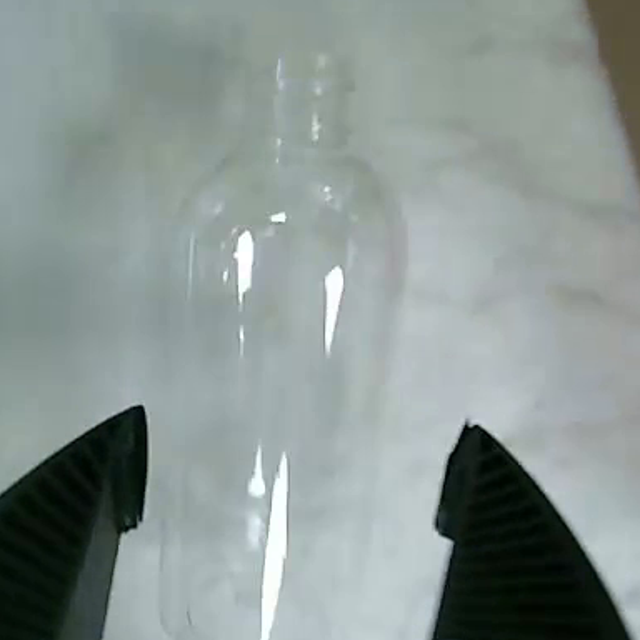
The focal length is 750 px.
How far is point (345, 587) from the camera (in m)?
0.182
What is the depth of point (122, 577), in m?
0.179
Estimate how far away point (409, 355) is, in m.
0.168
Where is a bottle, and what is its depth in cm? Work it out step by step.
Position in the image: (292, 249)
Edge pixels: (171, 351), (383, 372)
Span in pixels = sqrt((383 - 171)^2 + (372 - 351)^2) = 213 px
Real span: about 4.8 cm
Distance = focal length * real span / span in pixels = 750 * 4.8 / 213 = 16.9 cm
